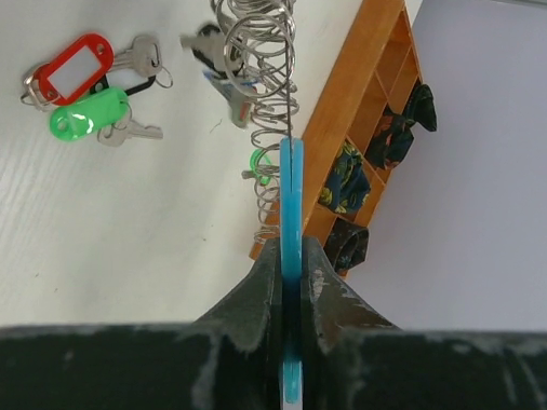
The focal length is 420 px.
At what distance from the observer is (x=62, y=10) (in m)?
0.22

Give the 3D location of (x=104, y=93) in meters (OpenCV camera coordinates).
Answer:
(-0.099, -0.066, 0.251)

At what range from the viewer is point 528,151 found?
24.57 inches

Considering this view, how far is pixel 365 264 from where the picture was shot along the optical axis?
0.71 meters

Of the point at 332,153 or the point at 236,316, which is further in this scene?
the point at 332,153

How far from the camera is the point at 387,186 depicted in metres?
0.71

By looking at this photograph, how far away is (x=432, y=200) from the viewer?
678mm

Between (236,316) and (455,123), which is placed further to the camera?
(455,123)

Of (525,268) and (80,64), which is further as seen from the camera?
(525,268)

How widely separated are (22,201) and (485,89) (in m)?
0.67

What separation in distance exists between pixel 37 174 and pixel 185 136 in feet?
0.38

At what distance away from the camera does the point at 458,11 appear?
0.69m

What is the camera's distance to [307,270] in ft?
0.36

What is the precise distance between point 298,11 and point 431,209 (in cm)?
41.7

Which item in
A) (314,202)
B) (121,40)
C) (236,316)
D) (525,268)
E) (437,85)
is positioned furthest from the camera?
(437,85)

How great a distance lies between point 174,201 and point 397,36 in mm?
379

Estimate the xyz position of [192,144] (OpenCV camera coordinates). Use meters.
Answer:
(-0.064, -0.049, 0.342)

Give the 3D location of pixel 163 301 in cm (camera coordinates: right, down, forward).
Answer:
(-9.8, 8.7, 38.8)

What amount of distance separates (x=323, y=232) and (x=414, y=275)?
0.736 ft

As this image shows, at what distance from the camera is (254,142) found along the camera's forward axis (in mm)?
390

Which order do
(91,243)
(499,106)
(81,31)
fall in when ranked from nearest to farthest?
1. (81,31)
2. (91,243)
3. (499,106)

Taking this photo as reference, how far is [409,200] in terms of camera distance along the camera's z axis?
69.5 cm
